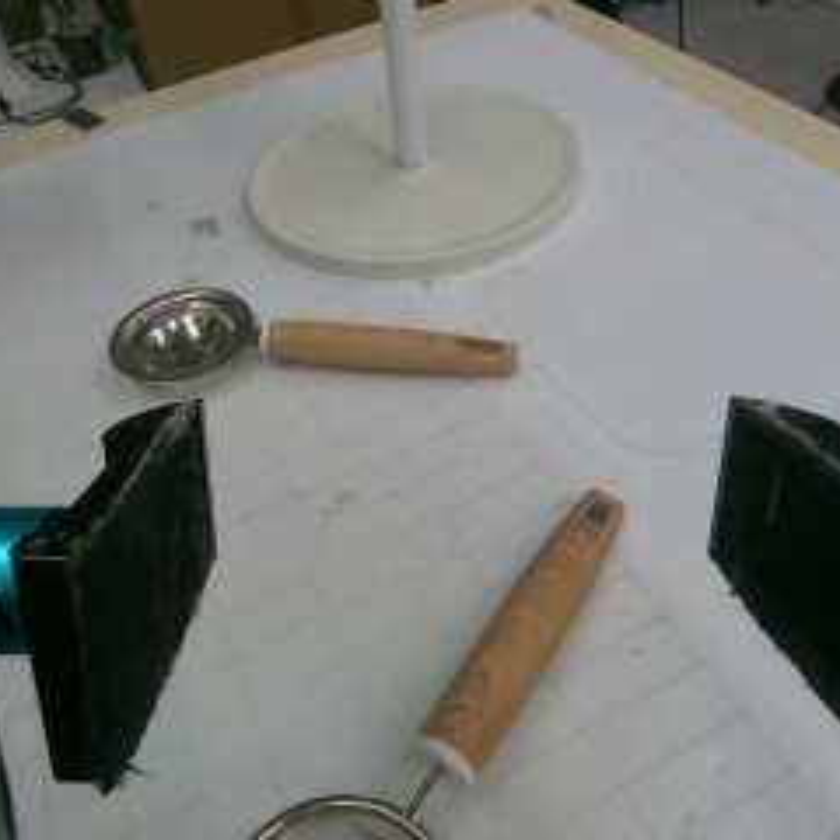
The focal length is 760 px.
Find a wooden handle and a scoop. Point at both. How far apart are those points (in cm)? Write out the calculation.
Wooden handle: pixel (309, 341), depth ≈ 36.2 cm
Scoop: pixel (190, 327), depth ≈ 39.6 cm
Gap in the image plane ≈ 6.6 cm
Depth gap = 39.6 - 36.2 = 3.4 cm
Distance = sqrt(gap in the image plane^2 + depth gap^2) = sqrt(6.6^2 + 3.4^2) = 7.4 cm
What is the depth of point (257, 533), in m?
0.312
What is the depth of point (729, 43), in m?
2.031
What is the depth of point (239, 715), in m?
0.261
